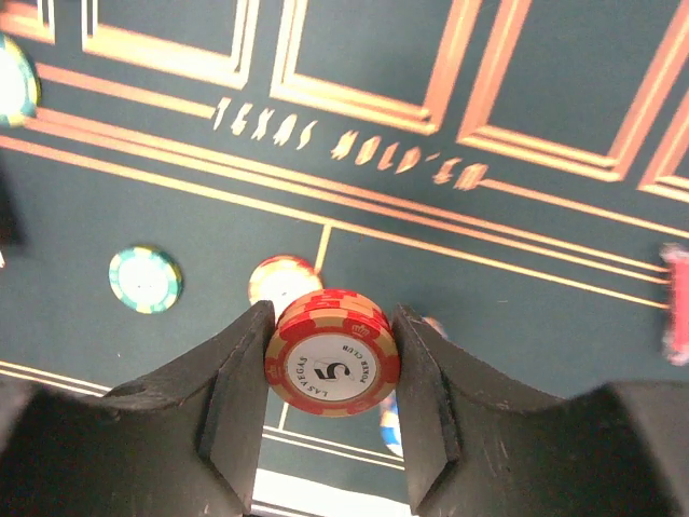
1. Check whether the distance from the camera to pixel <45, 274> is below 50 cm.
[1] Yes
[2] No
[1]
